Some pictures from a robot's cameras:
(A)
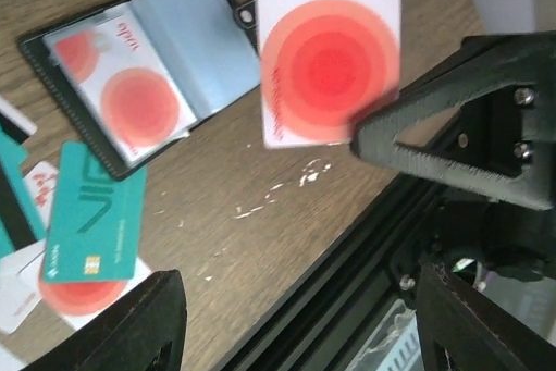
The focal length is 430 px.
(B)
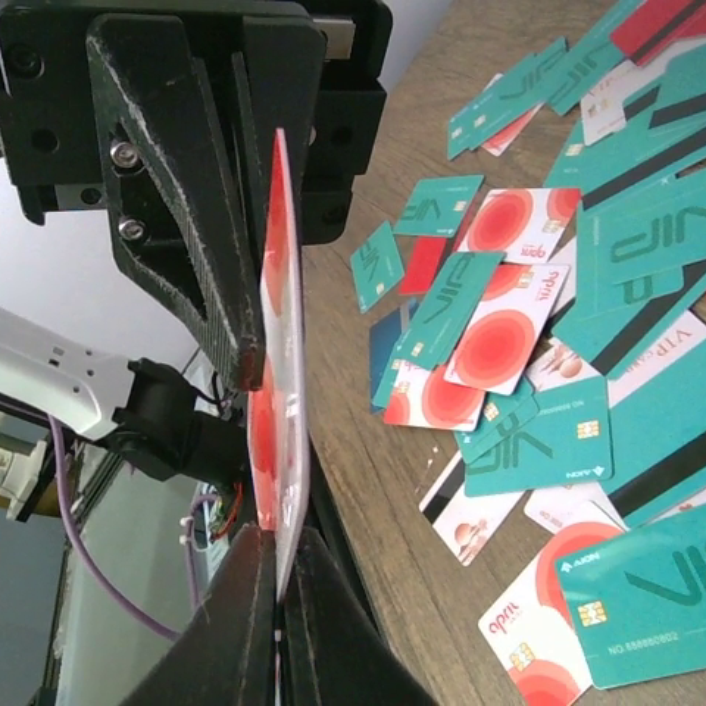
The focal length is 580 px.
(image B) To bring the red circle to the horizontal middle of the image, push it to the left.
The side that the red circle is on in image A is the left.
